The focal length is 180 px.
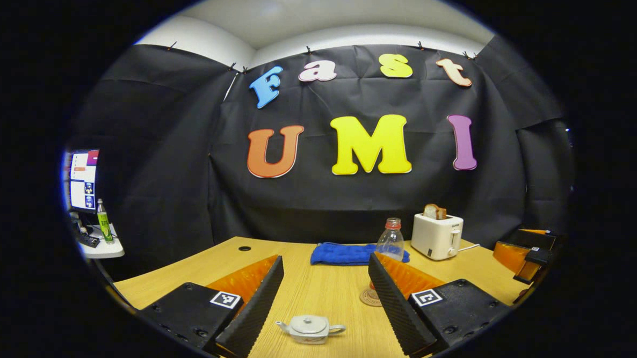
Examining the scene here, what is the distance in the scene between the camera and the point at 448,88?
0.64 meters

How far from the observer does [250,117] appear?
914 millimetres

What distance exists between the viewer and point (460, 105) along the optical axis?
0.62 m

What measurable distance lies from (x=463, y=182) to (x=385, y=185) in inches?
15.13

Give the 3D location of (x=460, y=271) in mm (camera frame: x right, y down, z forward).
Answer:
(401, 294, 288)

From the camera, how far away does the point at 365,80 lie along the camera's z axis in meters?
0.77

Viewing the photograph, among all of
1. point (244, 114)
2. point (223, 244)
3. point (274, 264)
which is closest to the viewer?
point (274, 264)

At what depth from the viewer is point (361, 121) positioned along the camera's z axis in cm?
74.3

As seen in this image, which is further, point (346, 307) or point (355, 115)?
point (355, 115)

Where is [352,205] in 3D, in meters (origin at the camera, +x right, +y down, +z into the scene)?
(0.137, 0.124, 0.683)

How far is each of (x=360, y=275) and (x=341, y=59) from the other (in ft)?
4.15

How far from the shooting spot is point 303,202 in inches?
28.85

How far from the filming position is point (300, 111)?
2.742 ft

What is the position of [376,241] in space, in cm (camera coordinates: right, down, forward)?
(24.6, 30.1, 65.3)

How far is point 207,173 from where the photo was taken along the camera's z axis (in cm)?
81.4

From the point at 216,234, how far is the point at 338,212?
26.95 inches

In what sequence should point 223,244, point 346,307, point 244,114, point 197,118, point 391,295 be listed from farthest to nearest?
point 244,114 → point 197,118 → point 223,244 → point 346,307 → point 391,295

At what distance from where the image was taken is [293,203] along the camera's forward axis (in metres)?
0.74

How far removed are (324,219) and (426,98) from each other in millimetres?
867

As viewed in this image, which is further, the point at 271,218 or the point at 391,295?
the point at 271,218

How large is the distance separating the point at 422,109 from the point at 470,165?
0.39 meters

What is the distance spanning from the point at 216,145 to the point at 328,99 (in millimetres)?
685

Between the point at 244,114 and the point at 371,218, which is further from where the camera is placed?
the point at 244,114
